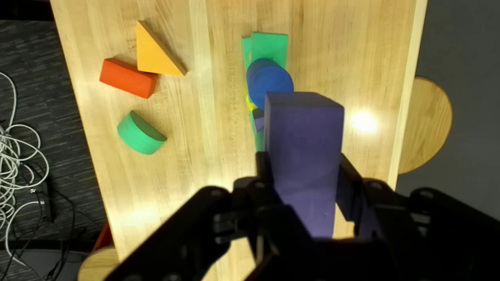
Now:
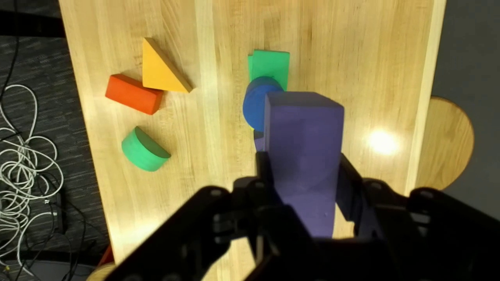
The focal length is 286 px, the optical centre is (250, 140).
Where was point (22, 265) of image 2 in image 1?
[11, 255]
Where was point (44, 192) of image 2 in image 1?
[29, 181]
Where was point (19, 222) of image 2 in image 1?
[5, 213]
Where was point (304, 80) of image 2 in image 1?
[296, 62]
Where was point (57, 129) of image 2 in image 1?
[39, 116]
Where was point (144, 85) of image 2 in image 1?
[139, 69]
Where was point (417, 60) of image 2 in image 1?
[403, 41]
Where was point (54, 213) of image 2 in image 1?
[42, 202]
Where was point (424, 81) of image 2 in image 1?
[408, 61]
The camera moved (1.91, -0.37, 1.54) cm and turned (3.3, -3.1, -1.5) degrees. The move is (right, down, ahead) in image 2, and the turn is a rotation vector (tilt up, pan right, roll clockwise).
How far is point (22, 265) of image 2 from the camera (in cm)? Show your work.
In image 1: (11, 255)
Lens distortion: small
Corrected for the turn = (11, 255) rotated by (-3.3, 3.1, 1.5) degrees = (28, 263)
Shift in x = 28 - 22 = 6 px, too small to triangulate
Depth by eye ~ 136.2 cm
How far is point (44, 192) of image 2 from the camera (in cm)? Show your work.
In image 1: (29, 181)
Lens distortion: small
Corrected for the turn = (29, 181) rotated by (-3.3, 3.1, 1.5) degrees = (50, 191)
Shift in x = 50 - 44 = 6 px, too small to triangulate
Depth by eye ~ 141.5 cm
